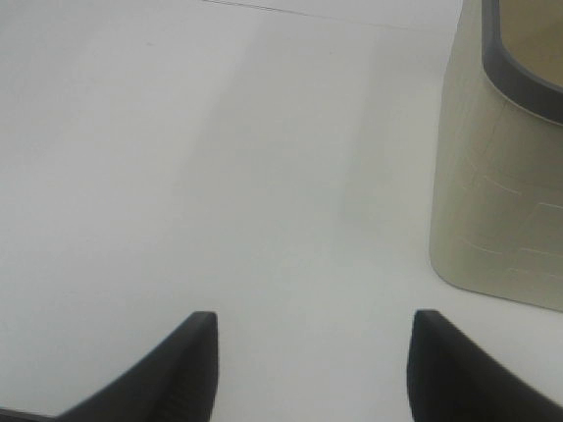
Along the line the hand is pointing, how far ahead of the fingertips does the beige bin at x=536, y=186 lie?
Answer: 0.191 metres more.
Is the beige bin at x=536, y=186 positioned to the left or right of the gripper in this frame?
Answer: Going by the photo, right.
